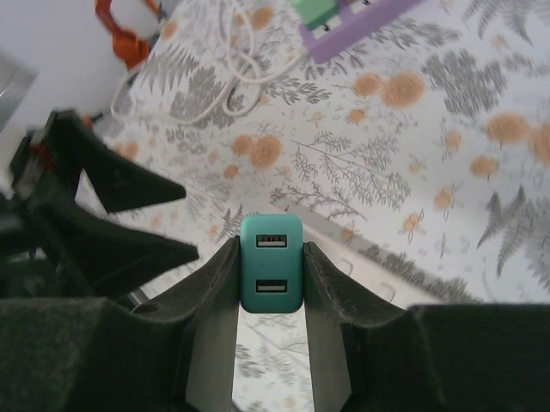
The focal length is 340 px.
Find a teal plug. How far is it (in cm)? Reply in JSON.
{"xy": [271, 238], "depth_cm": 13.3}
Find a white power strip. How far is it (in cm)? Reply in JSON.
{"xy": [362, 269], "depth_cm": 29.9}
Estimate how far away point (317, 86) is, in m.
0.415
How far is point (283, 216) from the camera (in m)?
0.135
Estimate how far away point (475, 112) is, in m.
0.313
